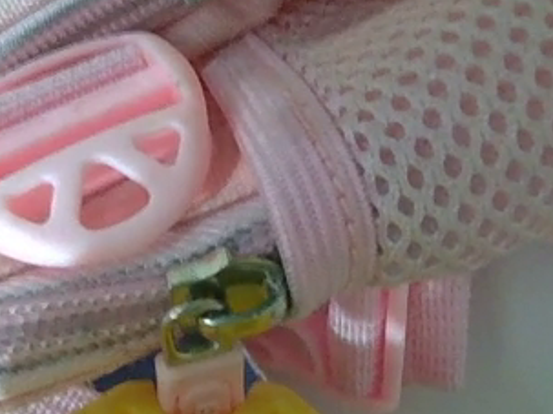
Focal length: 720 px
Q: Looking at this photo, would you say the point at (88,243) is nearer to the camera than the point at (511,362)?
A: yes
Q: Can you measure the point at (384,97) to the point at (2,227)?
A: approx. 4 centimetres
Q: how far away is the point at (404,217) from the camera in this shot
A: approx. 8 centimetres
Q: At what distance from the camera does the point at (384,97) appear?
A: approx. 8 centimetres
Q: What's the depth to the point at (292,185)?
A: approx. 8 centimetres
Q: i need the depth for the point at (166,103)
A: approx. 8 centimetres
